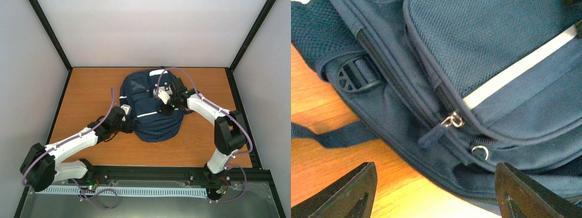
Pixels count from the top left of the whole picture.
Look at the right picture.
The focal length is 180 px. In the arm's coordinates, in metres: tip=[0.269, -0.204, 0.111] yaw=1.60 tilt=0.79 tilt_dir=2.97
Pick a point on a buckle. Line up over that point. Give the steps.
Buckle: at (355, 77)
Where the gripper would land: (421, 173)
Gap right in the image ≈ -0.066 m
Gap up in the image ≈ 0.087 m
Image right, in the arm's axes = (cos(yaw), sin(yaw)) = (cos(1.60), sin(1.60)) = (-0.029, 1.000)
Image up, in the arm's axes = (-sin(yaw), cos(yaw)) = (-1.000, -0.029)
Move = gap right * image right + gap up * image up = -0.066 * (-0.029, 1.000) + 0.087 * (-1.000, -0.029) = (-0.085, -0.069) m
Target = tip + move = (0.269, -0.204) + (-0.085, -0.069) = (0.184, -0.273) m
Distance to move = sqrt((-0.085)^2 + (-0.069)^2) = 0.109 m
Lined up already (within 0.02 m)? 0.109 >= 0.02, so no
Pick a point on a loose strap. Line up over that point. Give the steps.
Loose strap: at (332, 136)
Where the gripper would land: (421, 173)
Gap right in the image ≈ -0.089 m
Gap up in the image ≈ 0.036 m
Image right, in the arm's axes = (cos(yaw), sin(yaw)) = (cos(1.60), sin(1.60)) = (-0.029, 1.000)
Image up, in the arm's axes = (-sin(yaw), cos(yaw)) = (-1.000, -0.029)
Move = gap right * image right + gap up * image up = -0.089 * (-0.029, 1.000) + 0.036 * (-1.000, -0.029) = (-0.033, -0.090) m
Target = tip + move = (0.269, -0.204) + (-0.033, -0.090) = (0.236, -0.294) m
Distance to move = sqrt((-0.033)^2 + (-0.090)^2) = 0.096 m
Lined up already (within 0.02 m)? 0.096 >= 0.02, so no
